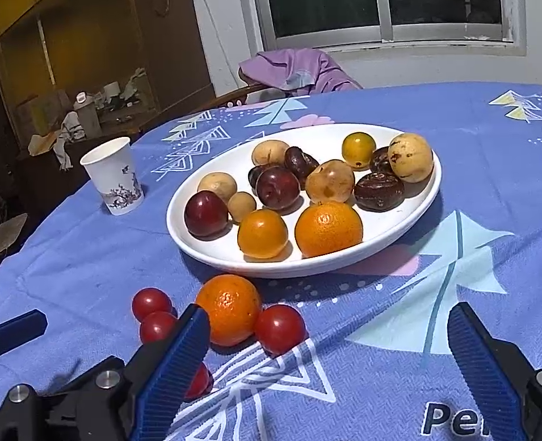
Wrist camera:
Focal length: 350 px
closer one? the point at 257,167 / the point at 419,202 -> the point at 419,202
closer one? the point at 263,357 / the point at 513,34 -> the point at 263,357
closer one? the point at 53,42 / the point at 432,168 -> the point at 432,168
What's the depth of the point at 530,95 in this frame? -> ~44.8cm
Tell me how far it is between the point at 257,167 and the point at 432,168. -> ~17.8cm
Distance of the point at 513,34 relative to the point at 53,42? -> ~232.3cm
